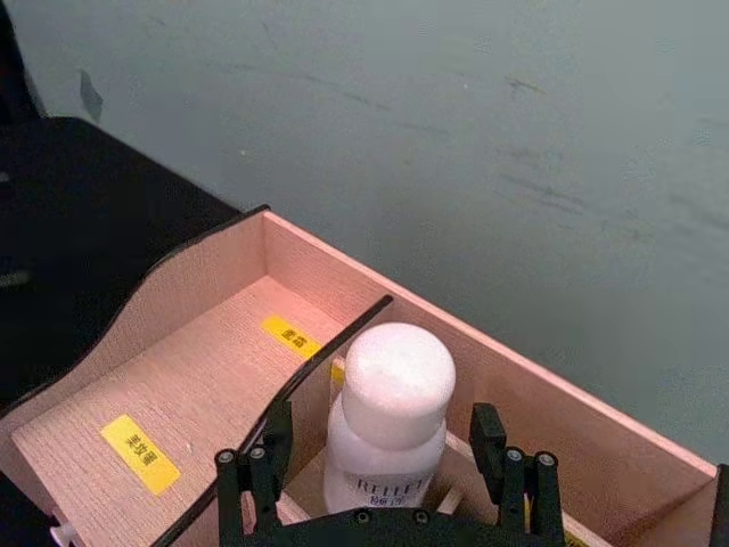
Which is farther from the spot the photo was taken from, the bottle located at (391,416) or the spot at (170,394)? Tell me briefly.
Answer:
The spot at (170,394) is the more distant one.
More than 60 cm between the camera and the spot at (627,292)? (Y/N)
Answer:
N.
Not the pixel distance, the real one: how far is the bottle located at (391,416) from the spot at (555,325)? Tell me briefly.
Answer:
Looks like 25.2 cm.
